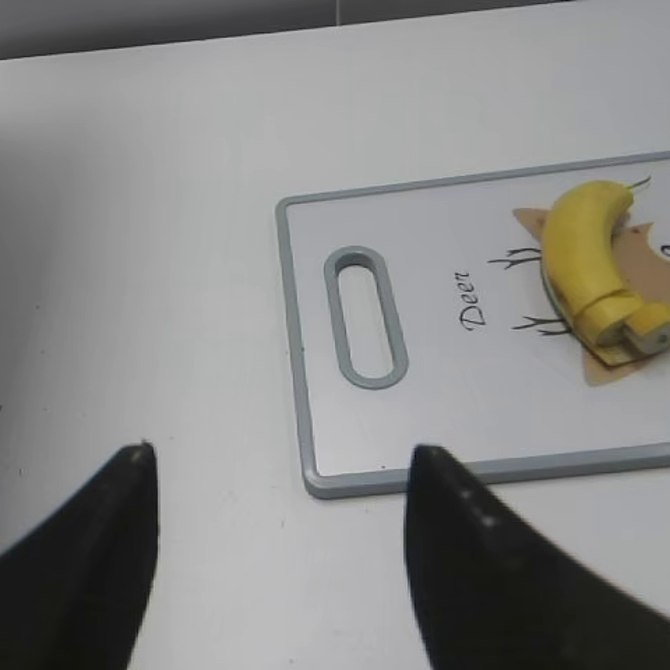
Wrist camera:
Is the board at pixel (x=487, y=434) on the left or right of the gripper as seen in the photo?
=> right
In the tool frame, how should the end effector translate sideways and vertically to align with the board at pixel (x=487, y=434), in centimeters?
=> right 11.1 cm, down 11.3 cm
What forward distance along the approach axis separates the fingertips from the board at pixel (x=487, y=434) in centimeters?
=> approx. 21.5 cm
